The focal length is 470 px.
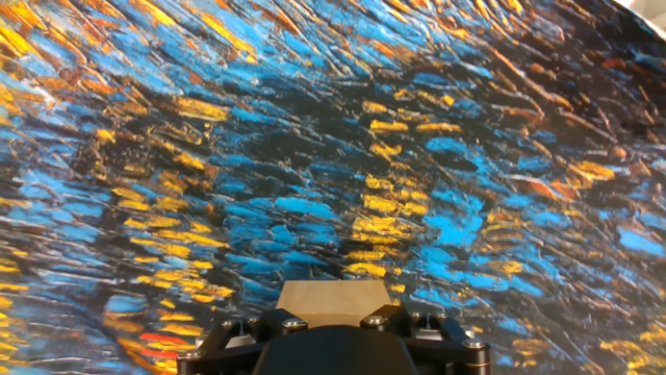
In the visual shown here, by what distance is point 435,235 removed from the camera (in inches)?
12.16

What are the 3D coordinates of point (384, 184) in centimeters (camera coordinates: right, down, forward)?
(3.1, -0.6, 30.5)

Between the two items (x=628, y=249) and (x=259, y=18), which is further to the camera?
(x=628, y=249)

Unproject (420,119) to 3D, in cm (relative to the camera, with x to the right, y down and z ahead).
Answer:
(5.4, -4.8, 30.0)

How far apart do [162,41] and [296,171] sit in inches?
4.52

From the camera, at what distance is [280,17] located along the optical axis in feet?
0.956

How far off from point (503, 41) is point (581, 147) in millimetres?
85

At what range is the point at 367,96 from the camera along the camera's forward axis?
0.978 feet

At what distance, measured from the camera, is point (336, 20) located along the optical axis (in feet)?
0.958

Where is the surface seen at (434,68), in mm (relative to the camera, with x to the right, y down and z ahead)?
(61, -79, 296)

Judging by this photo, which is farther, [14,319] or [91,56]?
[14,319]

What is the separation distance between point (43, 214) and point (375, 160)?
21.7 cm

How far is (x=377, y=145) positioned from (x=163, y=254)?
0.157m

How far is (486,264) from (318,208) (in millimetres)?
117

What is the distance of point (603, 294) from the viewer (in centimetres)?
31.6

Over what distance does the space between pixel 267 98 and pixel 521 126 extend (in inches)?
6.41

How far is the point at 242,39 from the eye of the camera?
0.293 m

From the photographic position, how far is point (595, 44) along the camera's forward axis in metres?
0.288

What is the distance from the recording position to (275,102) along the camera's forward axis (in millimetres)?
298

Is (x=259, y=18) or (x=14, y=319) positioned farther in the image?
(x=14, y=319)

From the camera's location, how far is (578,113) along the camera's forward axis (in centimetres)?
30.1
